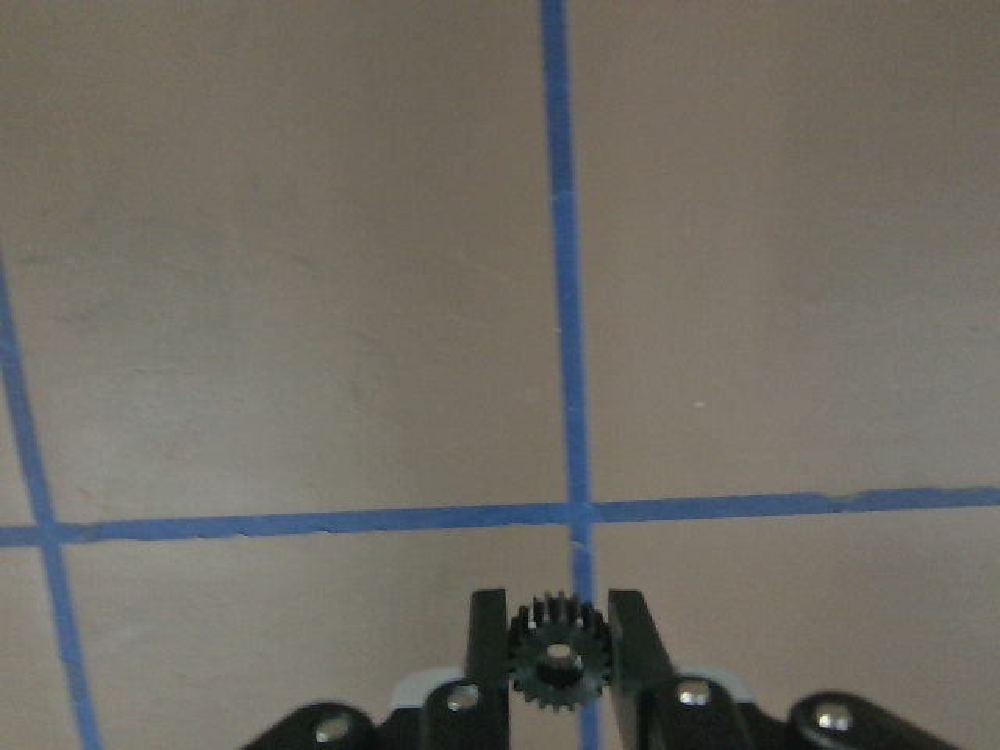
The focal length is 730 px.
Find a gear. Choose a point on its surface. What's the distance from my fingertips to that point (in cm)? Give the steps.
Where the fingertips would meet: at (556, 636), depth: about 16.0 cm
Gear: at (560, 636), depth: about 13.8 cm
Ahead = object depth - fingertip depth = 13.8 - 16.0 = -2.2 cm
Right of the fingertips: about -0.1 cm
Down from the fingertips: about -0.8 cm
Total distance = sqrt(ahead^2 + right^2 + down^2) = sqrt((-2.2)^2 + (-0.1)^2 + (-0.8)^2) = 2.3 cm
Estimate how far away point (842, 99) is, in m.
0.285
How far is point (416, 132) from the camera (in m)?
0.289
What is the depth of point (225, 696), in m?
0.342
